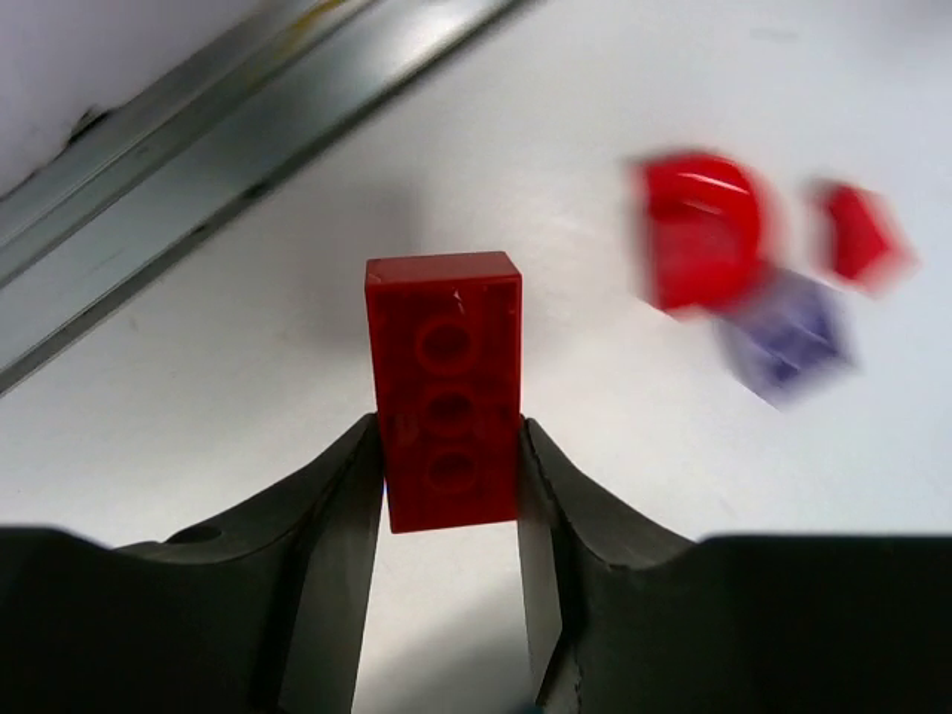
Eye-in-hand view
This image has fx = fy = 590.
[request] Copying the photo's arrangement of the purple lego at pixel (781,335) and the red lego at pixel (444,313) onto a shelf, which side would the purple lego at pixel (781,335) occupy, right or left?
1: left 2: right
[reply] 2: right
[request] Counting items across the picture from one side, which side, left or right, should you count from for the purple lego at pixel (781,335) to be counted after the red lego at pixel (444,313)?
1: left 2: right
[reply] 1: left
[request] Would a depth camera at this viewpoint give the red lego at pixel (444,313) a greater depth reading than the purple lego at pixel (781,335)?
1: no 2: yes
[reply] 1: no
